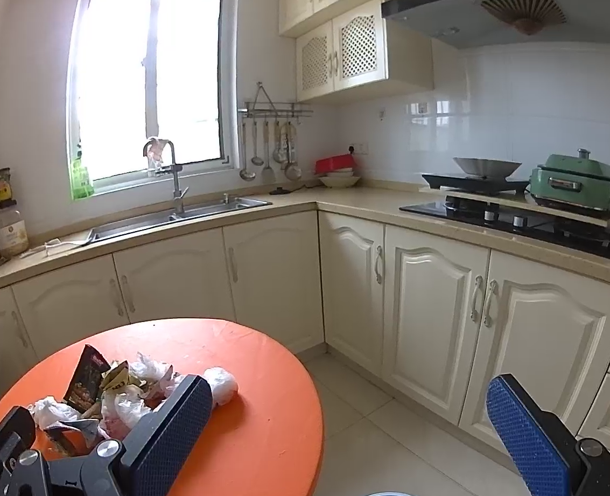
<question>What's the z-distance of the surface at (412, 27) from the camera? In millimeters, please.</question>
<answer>1091 millimeters</answer>
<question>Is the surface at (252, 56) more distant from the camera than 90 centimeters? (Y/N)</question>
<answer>Y</answer>
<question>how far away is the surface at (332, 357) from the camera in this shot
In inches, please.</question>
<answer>62.4 inches</answer>
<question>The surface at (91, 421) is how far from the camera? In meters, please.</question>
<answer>0.272 meters</answer>
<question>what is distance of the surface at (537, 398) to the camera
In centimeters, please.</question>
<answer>67.3 centimeters</answer>
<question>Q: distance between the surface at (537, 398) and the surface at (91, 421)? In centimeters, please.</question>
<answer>98.9 centimeters</answer>
